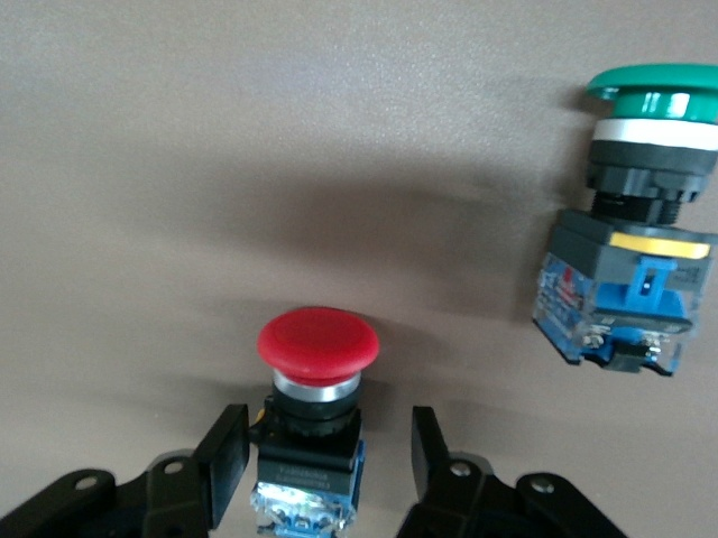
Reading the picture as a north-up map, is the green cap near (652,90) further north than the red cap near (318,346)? yes
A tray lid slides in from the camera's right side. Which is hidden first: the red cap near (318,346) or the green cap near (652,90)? the green cap
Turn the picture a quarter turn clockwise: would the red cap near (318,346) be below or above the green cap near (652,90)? above
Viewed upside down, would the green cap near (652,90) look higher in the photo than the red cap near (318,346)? no
